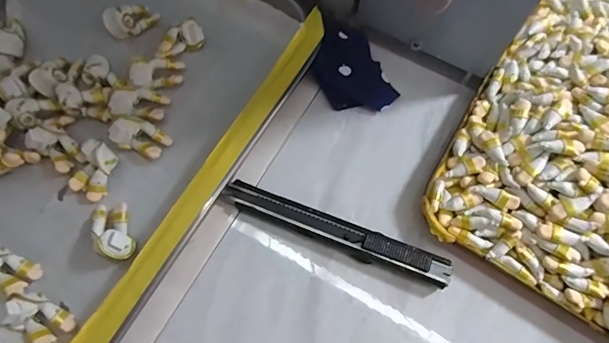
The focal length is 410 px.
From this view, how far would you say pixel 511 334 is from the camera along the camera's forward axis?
0.21 metres

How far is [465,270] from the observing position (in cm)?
21.9

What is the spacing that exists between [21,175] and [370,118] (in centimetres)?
20.3

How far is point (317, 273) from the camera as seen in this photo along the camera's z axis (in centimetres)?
21.8

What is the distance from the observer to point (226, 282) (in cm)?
21.7

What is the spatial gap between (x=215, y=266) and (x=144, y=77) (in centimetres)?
11.7

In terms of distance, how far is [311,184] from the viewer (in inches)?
9.35

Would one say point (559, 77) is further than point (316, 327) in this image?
Yes

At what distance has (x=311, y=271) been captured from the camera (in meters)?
0.22

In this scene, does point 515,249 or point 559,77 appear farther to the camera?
point 559,77

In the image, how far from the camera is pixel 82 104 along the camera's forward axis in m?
0.23

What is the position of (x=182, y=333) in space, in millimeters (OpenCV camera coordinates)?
(-61, 82, 207)

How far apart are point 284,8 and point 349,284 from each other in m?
0.17

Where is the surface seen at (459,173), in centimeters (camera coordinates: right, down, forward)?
(8.5, 0.1, 22.6)

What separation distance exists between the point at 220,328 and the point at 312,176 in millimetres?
95

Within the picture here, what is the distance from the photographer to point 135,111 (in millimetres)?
237

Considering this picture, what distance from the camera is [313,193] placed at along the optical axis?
9.26 inches

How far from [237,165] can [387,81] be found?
0.11 metres

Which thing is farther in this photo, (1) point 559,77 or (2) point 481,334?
(1) point 559,77

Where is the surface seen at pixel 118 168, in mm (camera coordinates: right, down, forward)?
(-103, -2, 229)

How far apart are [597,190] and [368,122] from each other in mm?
122
